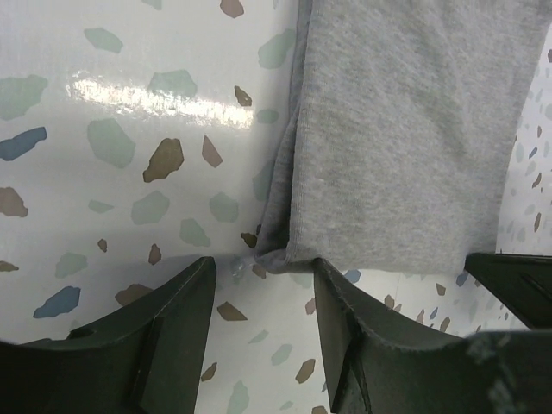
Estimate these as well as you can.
The spot at 18,128 has a depth from the camera of 10.7 cm.
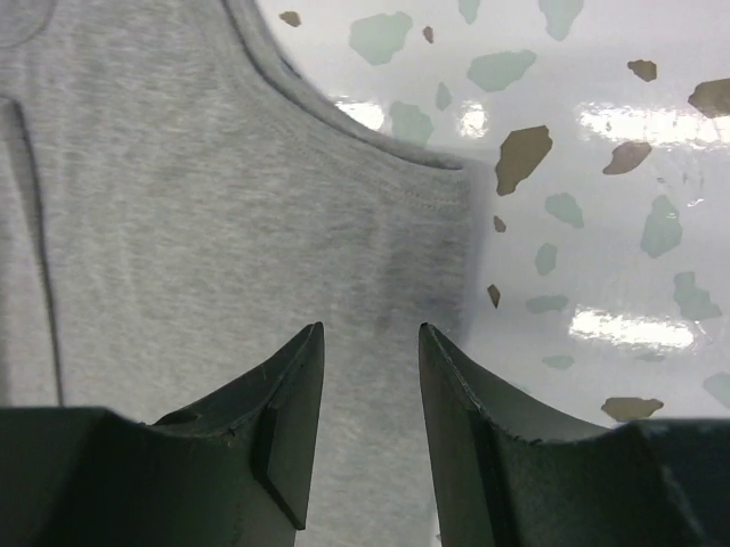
The spot at 502,419 has a depth from the camera of 7.5 cm.
